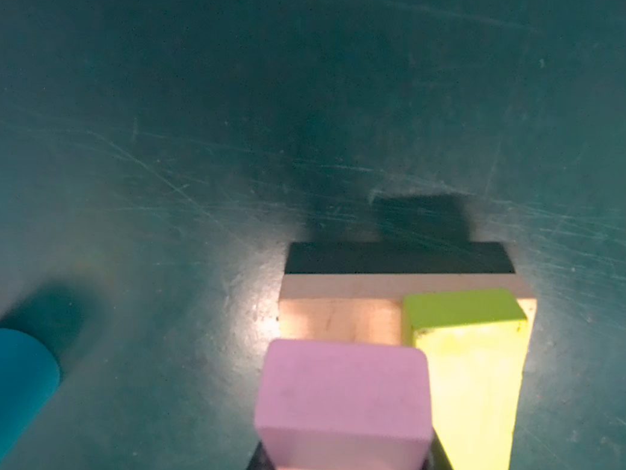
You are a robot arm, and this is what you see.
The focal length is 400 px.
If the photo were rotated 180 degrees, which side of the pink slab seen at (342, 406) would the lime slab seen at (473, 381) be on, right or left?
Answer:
left
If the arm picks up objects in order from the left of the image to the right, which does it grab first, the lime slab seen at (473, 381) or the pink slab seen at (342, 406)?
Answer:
the pink slab
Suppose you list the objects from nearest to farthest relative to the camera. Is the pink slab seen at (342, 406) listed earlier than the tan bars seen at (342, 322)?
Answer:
yes
